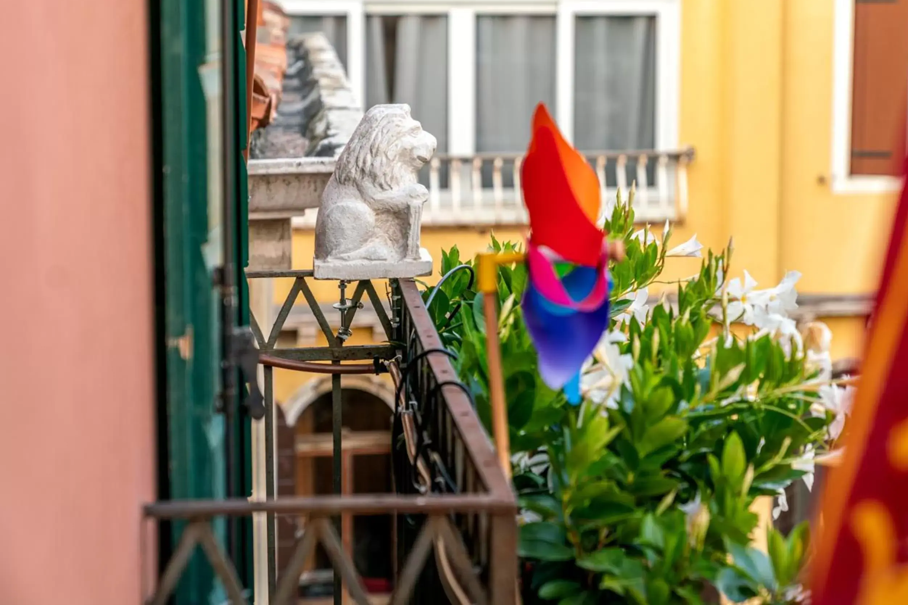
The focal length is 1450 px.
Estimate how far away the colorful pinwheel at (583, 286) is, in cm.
178.8
